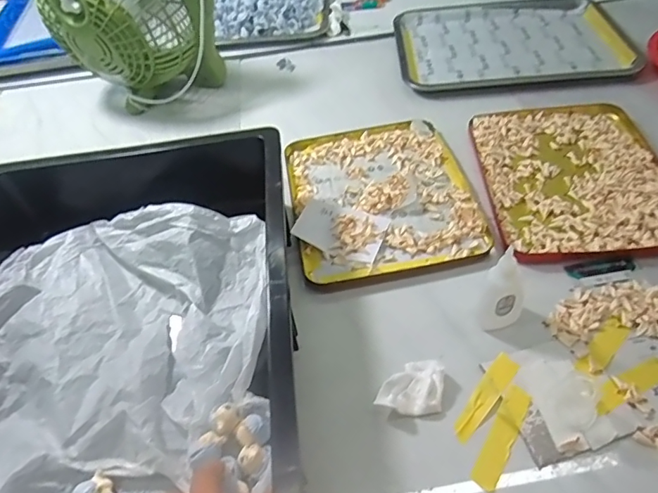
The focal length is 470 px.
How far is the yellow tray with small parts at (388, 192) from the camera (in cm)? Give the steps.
Endpoints: (291, 231), (476, 196)
Actual span ≈ 22.1 cm
Span in pixels = √((476 − 291)² + (231 − 196)²) = 188 px
Distance = focal length × actual span ÷ span in pixels = 470 × 22.1 ÷ 188 = 55.2 cm
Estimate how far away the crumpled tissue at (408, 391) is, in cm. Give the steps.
Endpoints: (375, 397), (442, 397)
Actual span ≈ 5.6 cm
Span in pixels = 442 − 375 = 67 px
Distance = focal length × actual span ÷ span in pixels = 470 × 5.6 ÷ 67 = 39.3 cm
